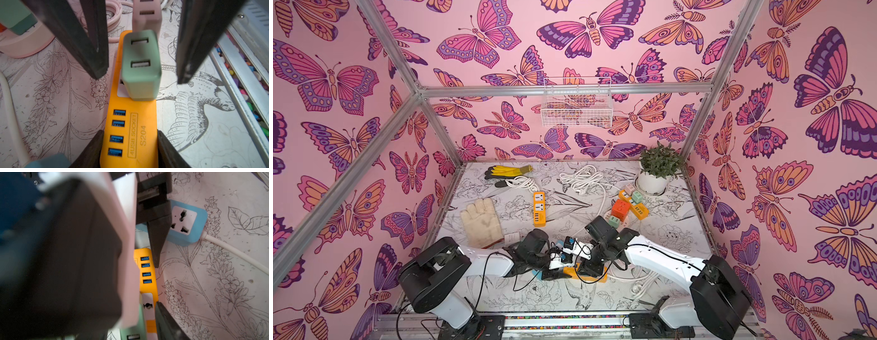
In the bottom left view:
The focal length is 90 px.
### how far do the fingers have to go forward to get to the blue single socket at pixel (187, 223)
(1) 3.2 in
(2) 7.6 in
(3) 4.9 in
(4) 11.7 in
1

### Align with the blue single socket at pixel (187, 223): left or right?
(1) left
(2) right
2

